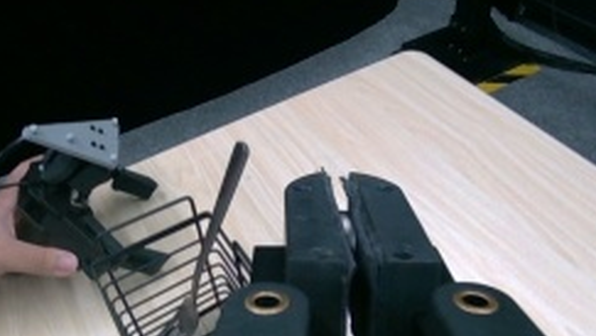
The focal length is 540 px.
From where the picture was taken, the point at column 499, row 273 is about 1.5 ft away.
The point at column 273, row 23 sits 4.7 ft from the camera.
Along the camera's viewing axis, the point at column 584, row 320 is 1.4 ft out.
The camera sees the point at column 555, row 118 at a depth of 5.1 ft.
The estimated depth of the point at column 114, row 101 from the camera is 4.2 ft.
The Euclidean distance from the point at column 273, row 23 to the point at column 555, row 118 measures 2.8 ft.
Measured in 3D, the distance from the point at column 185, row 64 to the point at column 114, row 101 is 0.7 ft.
